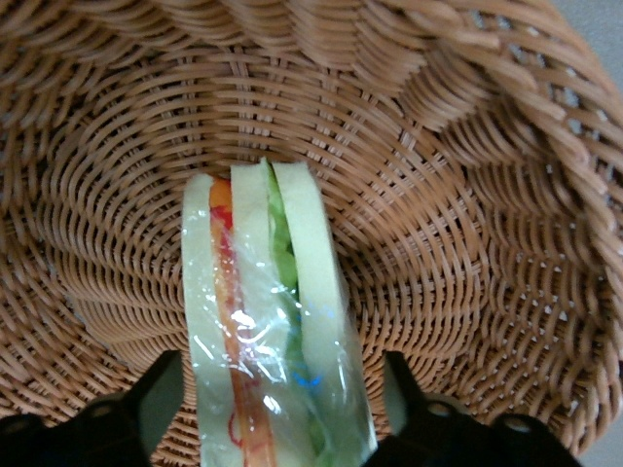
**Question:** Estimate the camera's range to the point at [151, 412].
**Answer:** It's 12.1 cm away.

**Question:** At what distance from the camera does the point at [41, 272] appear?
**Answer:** Depth: 19.1 cm.

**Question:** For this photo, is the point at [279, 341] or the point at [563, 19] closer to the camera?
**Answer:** The point at [563, 19] is closer.

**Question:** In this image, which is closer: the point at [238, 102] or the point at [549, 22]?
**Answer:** The point at [549, 22] is in front.

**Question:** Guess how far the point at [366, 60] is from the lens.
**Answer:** That's 11.3 cm.

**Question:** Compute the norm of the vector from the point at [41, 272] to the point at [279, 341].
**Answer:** It's about 15.0 cm.

